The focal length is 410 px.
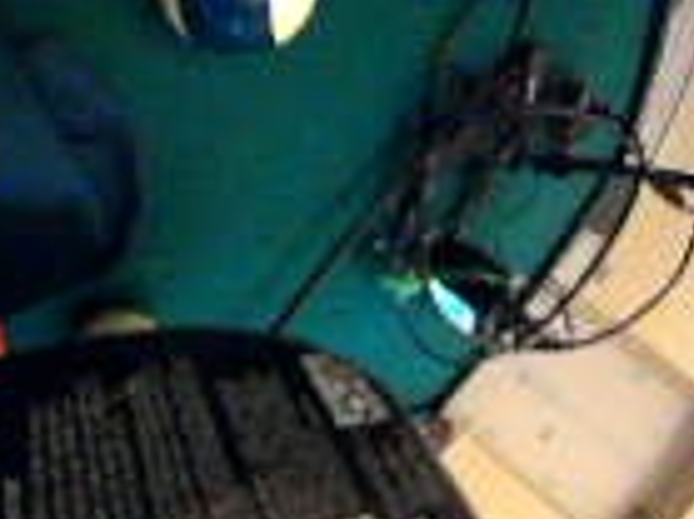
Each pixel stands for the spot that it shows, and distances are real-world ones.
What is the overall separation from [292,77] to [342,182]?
0.085 metres

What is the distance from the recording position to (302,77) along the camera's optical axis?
0.632 ft

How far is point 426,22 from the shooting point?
0.223 m

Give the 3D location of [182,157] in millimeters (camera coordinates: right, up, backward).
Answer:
(-77, 47, -177)

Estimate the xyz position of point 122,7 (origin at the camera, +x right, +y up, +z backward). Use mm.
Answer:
(-85, 94, -118)

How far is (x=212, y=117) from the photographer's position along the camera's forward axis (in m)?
0.176

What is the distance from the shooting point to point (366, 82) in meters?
0.223

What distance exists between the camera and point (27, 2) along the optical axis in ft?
0.307

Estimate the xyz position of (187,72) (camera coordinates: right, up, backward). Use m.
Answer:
(-0.069, 0.080, -0.156)

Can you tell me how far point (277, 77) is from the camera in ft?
0.603

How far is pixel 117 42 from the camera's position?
0.412 ft

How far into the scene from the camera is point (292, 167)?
0.226m

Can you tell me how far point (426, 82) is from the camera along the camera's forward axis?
0.256 m
